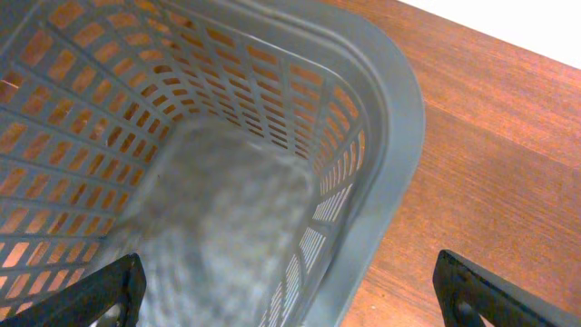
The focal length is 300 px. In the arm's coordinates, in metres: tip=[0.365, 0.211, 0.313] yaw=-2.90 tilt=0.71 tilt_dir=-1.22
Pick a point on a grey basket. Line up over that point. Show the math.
Grey basket: at (120, 67)
Going straight down, the gripper lands at: (311, 245)
Error right in the picture ≈ -0.193 m
Error up in the picture ≈ 0.177 m
Picture right, in the arm's axes = (cos(yaw), sin(yaw)) = (cos(-2.90), sin(-2.90)) = (-0.971, -0.239)
Picture up, in the arm's axes = (-sin(yaw), cos(yaw)) = (0.239, -0.971)
Move = error right × picture right + error up × picture up = -0.193 × (-0.971, -0.239) + 0.177 × (0.239, -0.971) = (0.230, -0.126) m
New position = tip + move = (0.365, 0.211) + (0.230, -0.126) = (0.595, 0.085) m
Distance to move = √(0.230² + (-0.126)²) = 0.262 m
Lined up to begin with (within 0.02 m)? 0.262 ≥ 0.02, so no
